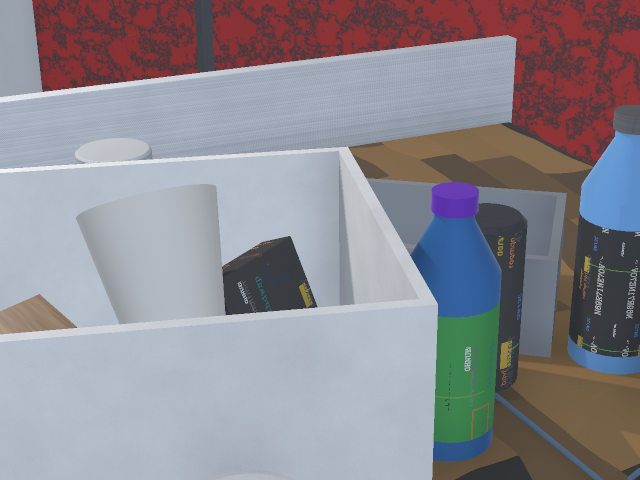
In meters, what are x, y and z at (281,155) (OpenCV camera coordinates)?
(-0.028, -0.061, 0.823)

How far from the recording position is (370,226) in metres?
0.729

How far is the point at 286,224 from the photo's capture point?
2.772ft

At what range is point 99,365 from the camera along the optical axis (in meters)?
0.584

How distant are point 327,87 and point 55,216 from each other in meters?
0.577

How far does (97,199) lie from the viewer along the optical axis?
2.668 feet

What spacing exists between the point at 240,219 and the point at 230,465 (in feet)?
0.843

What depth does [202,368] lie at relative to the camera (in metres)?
0.594

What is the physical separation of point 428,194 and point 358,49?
9.667 ft

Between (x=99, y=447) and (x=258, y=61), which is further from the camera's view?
(x=258, y=61)

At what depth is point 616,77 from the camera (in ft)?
11.565

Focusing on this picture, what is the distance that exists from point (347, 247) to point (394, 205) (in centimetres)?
20.5

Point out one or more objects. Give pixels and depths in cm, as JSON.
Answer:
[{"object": "bottle", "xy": [461, 321], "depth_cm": 72.0}]

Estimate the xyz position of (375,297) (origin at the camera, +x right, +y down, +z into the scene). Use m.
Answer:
(0.036, 0.037, 0.731)

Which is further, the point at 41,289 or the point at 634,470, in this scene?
the point at 41,289

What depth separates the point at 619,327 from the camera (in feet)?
2.785

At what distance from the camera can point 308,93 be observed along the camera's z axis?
4.342ft
